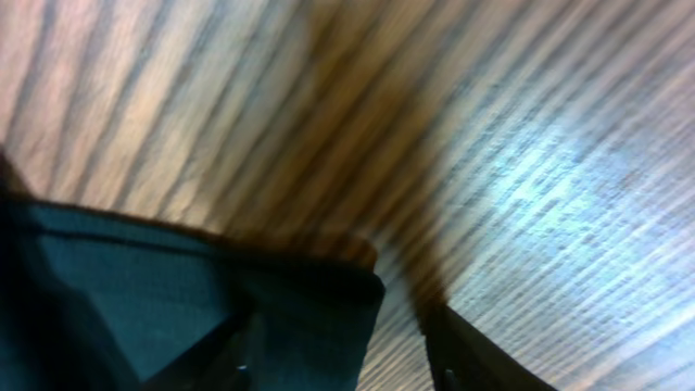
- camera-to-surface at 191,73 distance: 2.8 inches
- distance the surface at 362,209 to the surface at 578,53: 2.0 inches
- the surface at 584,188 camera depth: 3.0 inches
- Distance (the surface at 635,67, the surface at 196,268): 4.1 inches
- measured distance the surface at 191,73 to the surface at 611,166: 3.5 inches
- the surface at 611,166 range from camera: 2.9 inches
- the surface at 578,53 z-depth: 2.5 inches
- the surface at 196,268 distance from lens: 3.5 inches
